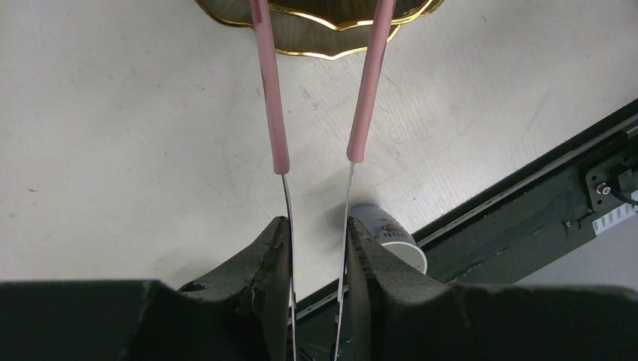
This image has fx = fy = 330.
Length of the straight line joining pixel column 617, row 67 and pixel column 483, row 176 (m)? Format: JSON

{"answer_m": 0.168}

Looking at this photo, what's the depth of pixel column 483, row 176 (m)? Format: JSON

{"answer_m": 0.362}

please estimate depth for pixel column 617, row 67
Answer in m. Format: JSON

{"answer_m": 0.329}

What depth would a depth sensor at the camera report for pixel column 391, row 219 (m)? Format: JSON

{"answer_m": 0.306}

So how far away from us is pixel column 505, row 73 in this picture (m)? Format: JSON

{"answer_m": 0.315}

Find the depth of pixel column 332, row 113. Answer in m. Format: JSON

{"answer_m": 0.308}

